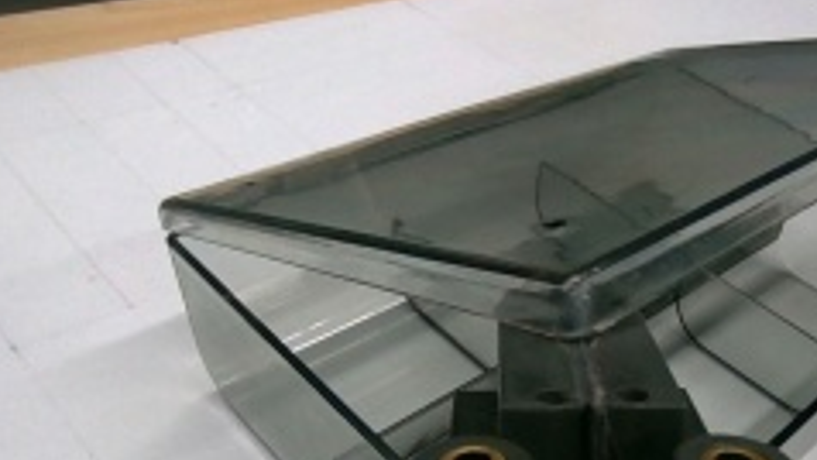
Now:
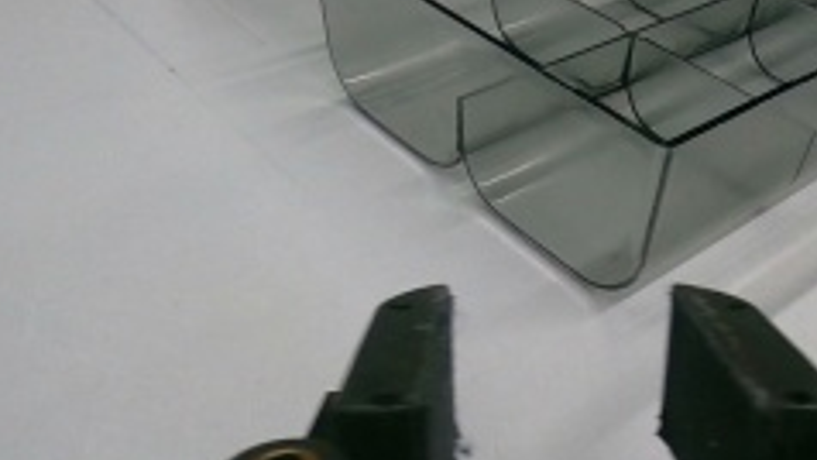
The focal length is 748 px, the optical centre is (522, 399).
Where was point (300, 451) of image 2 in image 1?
on the gripper
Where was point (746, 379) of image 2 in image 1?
on the gripper
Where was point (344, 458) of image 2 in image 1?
on the gripper
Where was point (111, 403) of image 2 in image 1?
out of view
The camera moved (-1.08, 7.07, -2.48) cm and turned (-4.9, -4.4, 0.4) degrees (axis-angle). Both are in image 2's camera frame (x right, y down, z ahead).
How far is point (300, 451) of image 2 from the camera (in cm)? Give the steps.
Same point in image 1: it moves with the camera, so can't triangulate
Depth by eye: about 7.8 cm
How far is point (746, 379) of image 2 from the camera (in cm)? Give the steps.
Same point in image 1: it moves with the camera, so can't triangulate
Depth by eye: about 8.4 cm
